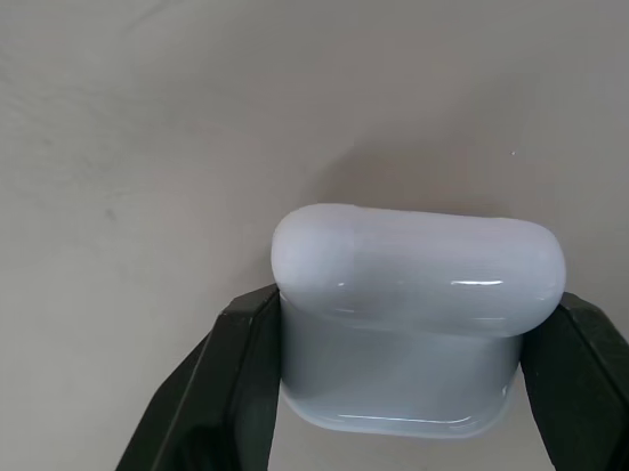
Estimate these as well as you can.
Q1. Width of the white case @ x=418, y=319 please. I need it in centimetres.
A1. 4.6

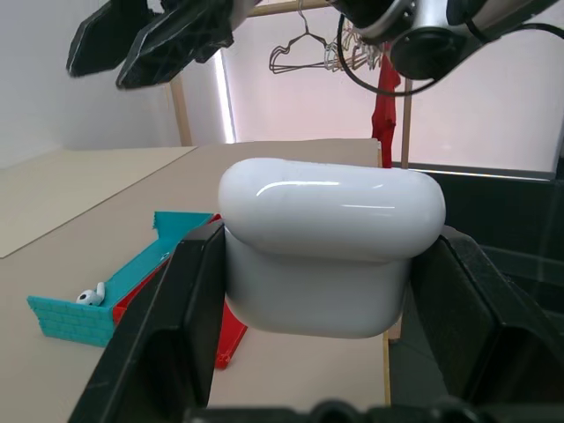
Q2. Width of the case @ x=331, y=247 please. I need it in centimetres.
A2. 4.5

